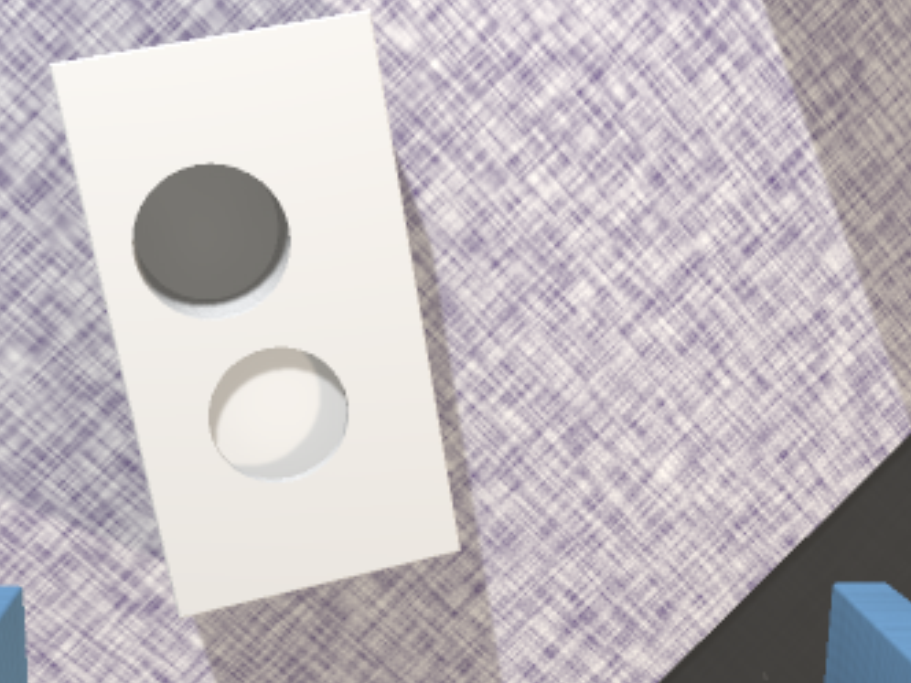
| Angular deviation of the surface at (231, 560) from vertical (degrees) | 90 |
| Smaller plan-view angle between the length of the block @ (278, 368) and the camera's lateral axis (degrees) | 81 |
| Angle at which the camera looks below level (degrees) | 71 |
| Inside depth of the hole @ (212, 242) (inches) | 1.1 |
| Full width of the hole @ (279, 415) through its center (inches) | 1.3 |
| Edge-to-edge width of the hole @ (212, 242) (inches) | 1.4 |
